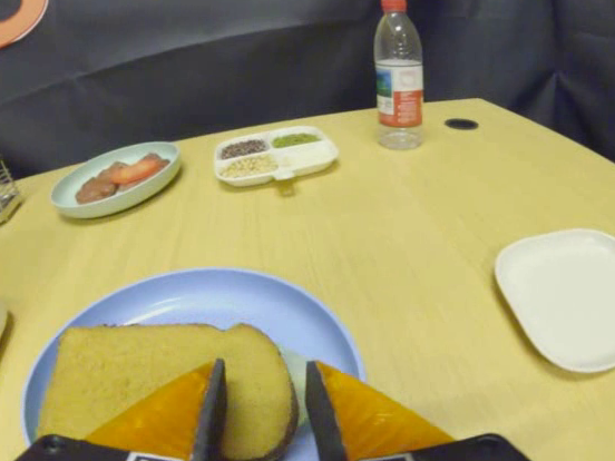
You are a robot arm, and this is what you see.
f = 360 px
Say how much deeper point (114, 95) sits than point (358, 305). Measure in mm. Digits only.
375

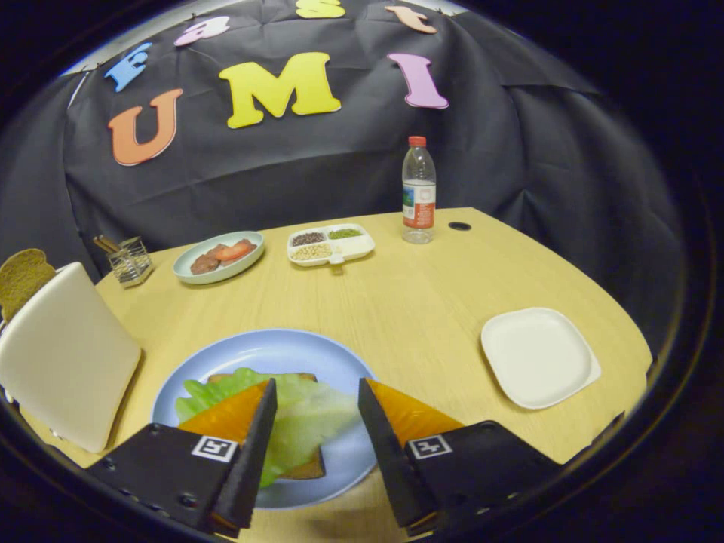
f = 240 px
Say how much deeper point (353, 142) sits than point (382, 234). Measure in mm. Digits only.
101

